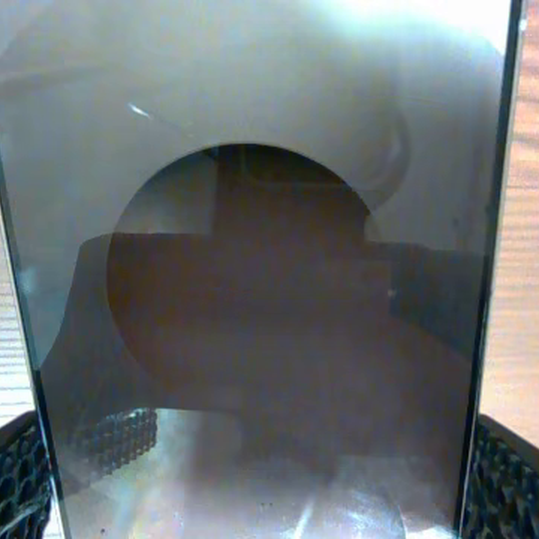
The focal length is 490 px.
**Question:** Report fingertip-to-phone range. A rough figure will do. Use a full sentence.
**Answer:** The phone is located 0.06 m from the end effector's fingertips.

